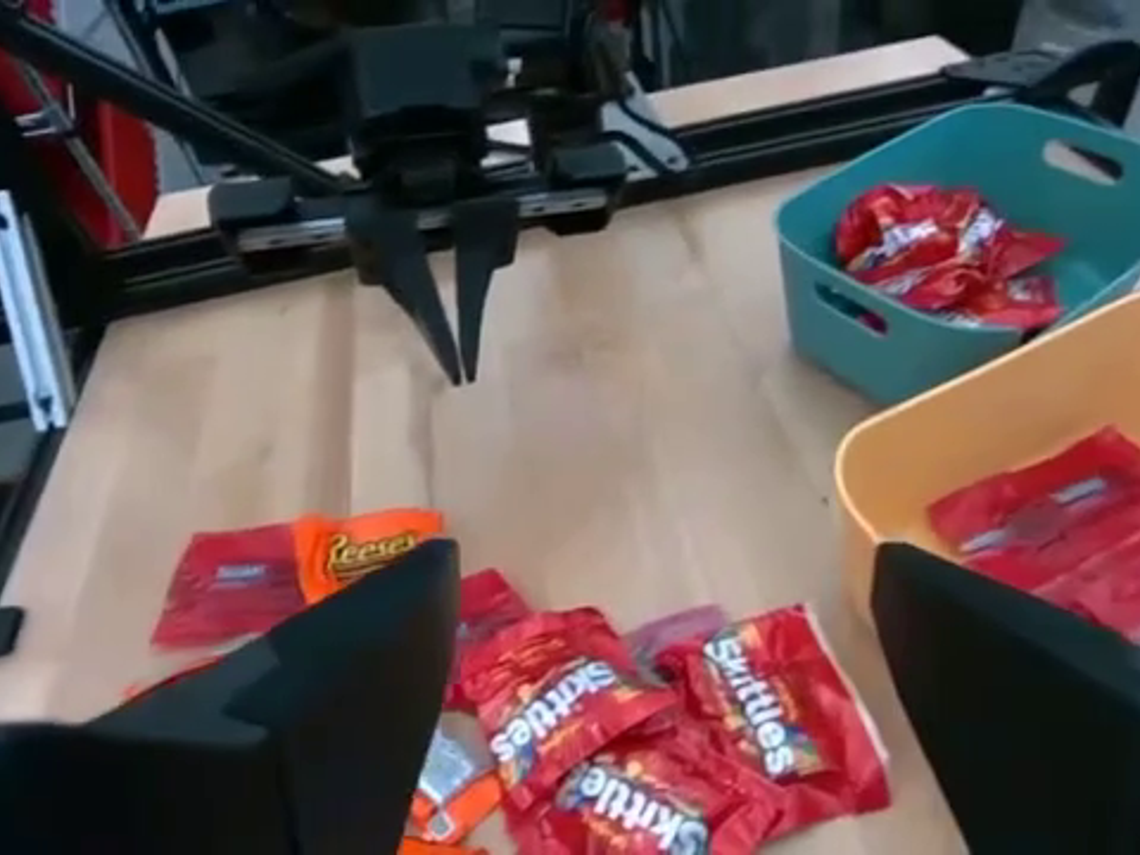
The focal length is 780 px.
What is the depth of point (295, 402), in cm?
47.9
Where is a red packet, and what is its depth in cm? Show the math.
Pixel: (231, 592)
Endpoints: (166, 596), (295, 574)
Size in the image = sqrt((295 - 166)^2 + (596 - 574)^2) = 131 px
Physical size: about 6.7 cm
Depth = focal length * physical size / size in the image = 780 * 6.7 / 131 = 39.9 cm
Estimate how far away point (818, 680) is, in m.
0.305
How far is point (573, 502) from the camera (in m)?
0.397
